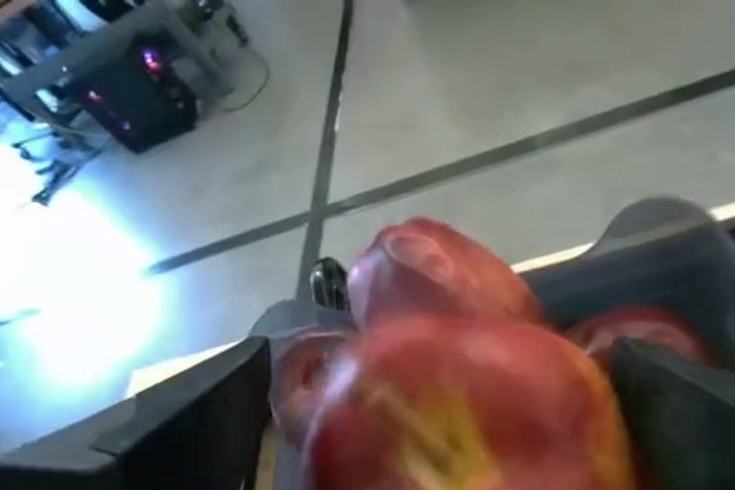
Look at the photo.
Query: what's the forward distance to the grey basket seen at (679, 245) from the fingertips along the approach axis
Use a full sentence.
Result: Depth-wise, along the approach, the grey basket seen at (679, 245) lies in front of the fingers by 73 mm.
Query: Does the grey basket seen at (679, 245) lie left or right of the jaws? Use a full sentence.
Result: Relative to the end effector, the grey basket seen at (679, 245) falls on the right.
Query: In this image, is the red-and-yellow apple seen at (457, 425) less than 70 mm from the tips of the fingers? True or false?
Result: true
